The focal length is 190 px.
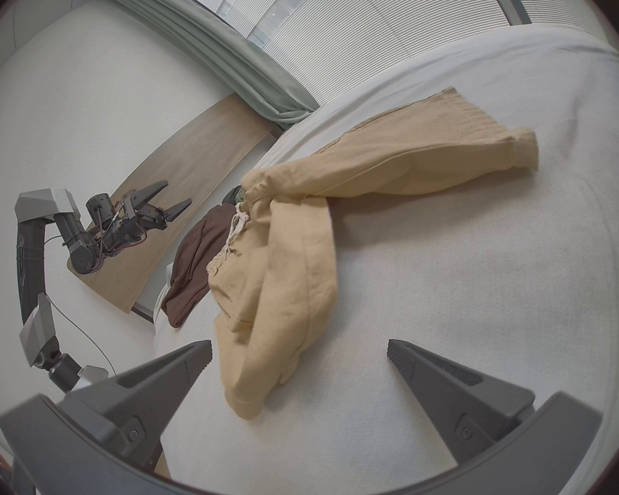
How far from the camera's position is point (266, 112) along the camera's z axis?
1.07 m

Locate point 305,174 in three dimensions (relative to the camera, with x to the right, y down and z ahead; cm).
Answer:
(-0.3, -6.4, 15.8)

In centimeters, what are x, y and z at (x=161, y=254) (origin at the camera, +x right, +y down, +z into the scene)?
(-69.3, 3.1, 73.6)

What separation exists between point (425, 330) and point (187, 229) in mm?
1021

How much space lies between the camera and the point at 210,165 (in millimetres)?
918

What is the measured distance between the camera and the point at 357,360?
3.73 inches

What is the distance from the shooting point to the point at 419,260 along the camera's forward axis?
107mm

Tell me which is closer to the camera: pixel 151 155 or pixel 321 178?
pixel 321 178

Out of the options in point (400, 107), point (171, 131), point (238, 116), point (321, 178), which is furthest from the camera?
point (238, 116)

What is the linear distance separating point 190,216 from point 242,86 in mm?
904

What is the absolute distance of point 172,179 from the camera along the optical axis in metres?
0.79

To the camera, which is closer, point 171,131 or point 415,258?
point 415,258

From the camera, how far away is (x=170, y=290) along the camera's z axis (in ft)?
1.29

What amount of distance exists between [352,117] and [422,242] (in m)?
0.40

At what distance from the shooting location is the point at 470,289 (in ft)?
0.25

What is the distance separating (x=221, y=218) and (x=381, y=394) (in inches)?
20.37

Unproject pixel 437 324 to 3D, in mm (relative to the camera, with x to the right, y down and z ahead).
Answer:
(64, 38, 80)

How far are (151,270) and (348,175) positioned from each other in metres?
0.96

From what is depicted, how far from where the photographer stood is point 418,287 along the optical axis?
9.8cm

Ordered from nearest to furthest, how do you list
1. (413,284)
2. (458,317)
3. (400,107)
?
(458,317) < (413,284) < (400,107)

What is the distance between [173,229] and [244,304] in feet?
2.88

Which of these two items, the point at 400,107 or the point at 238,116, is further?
the point at 238,116

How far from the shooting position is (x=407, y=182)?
126mm
